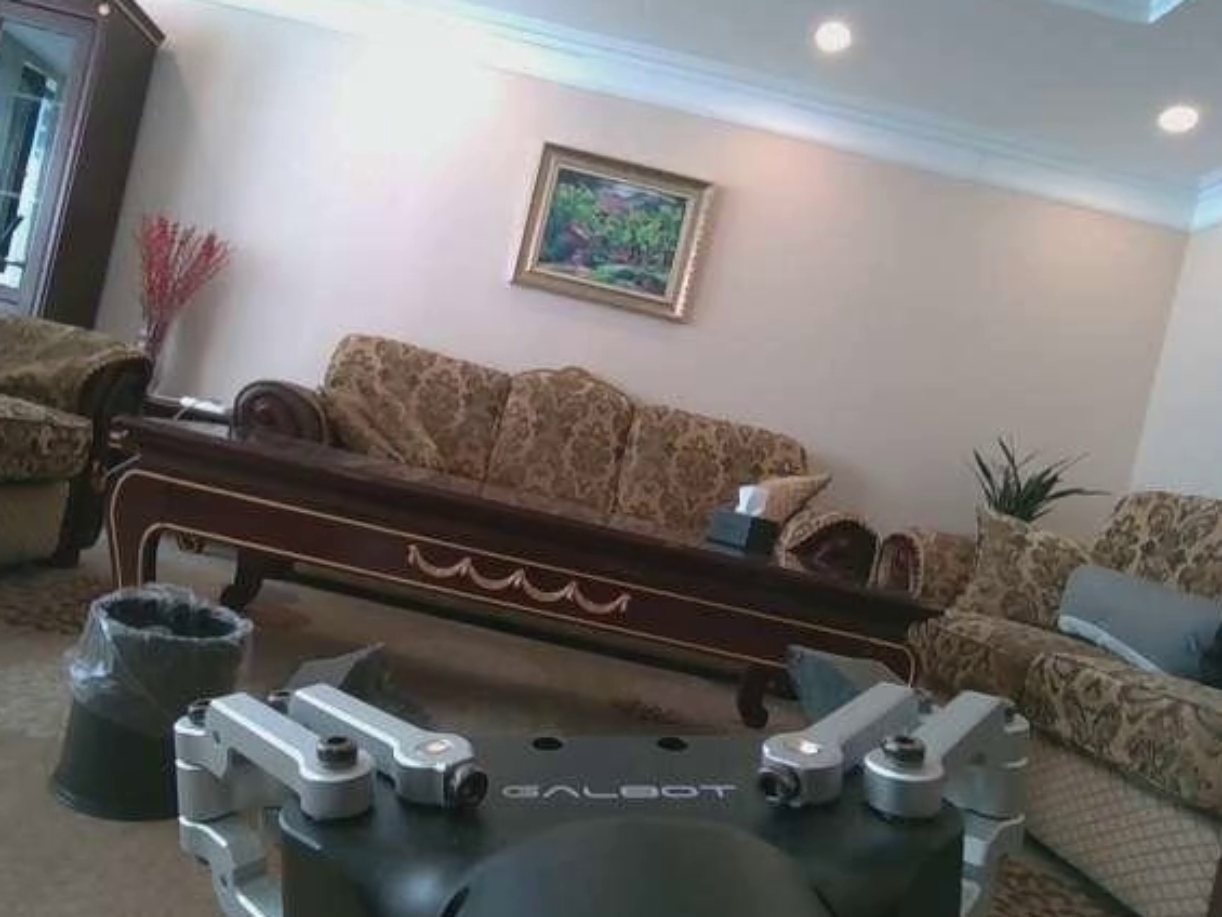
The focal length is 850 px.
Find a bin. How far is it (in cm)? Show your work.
Position in the image: (143, 697)
Opposite edges: (92, 815), (187, 590)
Size in the image = sqrt((187 - 92)^2 + (815 - 590)^2) = 244 px
Real size ≈ 35.3 cm
Distance from the camera = focal length * real size / size in the image = 850 * 35.3 / 244 = 123.0 cm
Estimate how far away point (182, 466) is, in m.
1.697
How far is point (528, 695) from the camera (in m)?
2.239
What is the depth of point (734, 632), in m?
1.728
